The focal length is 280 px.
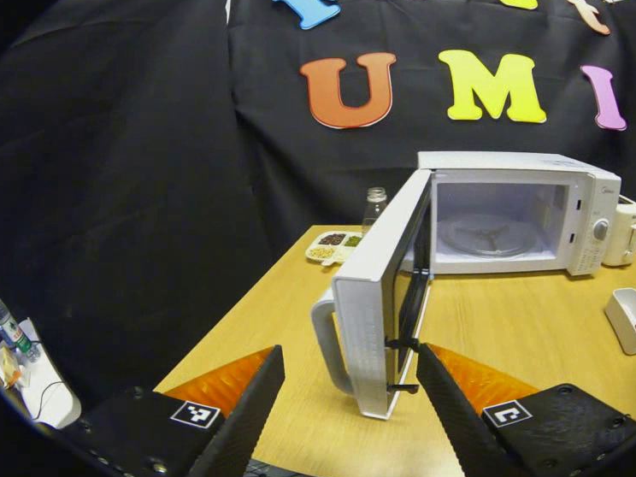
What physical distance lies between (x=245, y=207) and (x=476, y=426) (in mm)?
920

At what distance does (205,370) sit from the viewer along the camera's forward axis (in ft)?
1.145

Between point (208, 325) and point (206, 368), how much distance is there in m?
0.556

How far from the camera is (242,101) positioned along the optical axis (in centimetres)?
81.9

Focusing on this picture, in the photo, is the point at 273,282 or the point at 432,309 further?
the point at 273,282

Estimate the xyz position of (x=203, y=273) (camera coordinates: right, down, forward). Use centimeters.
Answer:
(-37.5, 12.7, 83.2)

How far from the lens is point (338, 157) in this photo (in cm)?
82.5

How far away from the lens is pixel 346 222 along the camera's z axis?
0.902 m

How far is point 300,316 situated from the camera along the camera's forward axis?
458mm

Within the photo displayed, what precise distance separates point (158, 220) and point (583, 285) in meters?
1.064

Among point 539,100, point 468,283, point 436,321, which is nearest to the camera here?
point 436,321

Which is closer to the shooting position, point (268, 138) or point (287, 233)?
point (268, 138)

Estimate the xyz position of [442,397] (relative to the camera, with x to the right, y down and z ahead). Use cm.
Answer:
(5.3, 8.3, 9.4)

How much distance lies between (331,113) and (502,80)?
583 millimetres

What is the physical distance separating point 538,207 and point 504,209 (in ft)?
0.373

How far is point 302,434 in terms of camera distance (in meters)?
0.237

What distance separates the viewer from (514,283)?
1.369 ft

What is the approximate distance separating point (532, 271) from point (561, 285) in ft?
0.258

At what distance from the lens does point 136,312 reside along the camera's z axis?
0.669 m

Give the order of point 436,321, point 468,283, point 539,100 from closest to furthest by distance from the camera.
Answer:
1. point 436,321
2. point 468,283
3. point 539,100

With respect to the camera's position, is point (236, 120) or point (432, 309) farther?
point (236, 120)

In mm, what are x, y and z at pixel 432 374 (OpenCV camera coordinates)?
(54, 79, 113)

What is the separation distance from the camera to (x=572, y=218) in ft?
1.110
